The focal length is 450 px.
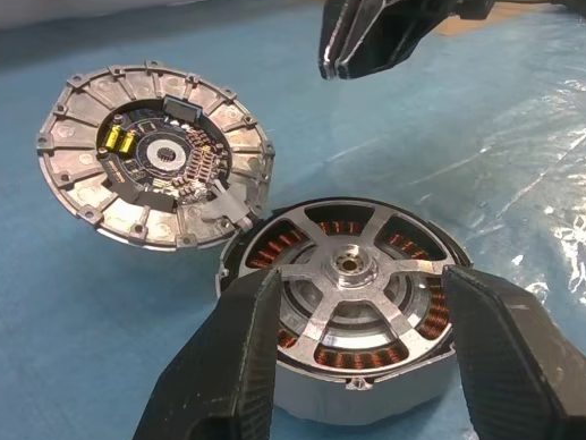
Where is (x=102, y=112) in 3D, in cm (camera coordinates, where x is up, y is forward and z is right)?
(4.3, 18.2, -7.6)

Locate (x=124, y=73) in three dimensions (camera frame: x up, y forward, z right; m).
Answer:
(0.062, 0.193, -0.072)

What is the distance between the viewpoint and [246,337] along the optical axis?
0.073 metres

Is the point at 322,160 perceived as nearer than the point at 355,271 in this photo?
No

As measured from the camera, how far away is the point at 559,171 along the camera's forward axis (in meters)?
0.282

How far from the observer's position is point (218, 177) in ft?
0.624

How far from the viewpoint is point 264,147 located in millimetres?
201

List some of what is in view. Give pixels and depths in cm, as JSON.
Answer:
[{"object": "motor housing", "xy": [362, 391], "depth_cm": 12.6}, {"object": "spoked rotor", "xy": [349, 285], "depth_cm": 15.5}, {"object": "lid", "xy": [153, 158], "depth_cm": 18.5}]

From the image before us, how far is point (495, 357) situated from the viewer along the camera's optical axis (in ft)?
0.236

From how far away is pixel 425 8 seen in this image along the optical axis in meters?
0.124

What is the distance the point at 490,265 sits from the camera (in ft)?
0.683

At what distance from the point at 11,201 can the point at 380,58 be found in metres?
0.235

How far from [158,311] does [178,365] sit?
0.411 feet

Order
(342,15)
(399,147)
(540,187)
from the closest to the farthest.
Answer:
(342,15)
(540,187)
(399,147)

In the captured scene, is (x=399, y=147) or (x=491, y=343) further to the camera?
(x=399, y=147)

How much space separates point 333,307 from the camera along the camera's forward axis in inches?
5.83

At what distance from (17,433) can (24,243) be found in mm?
112
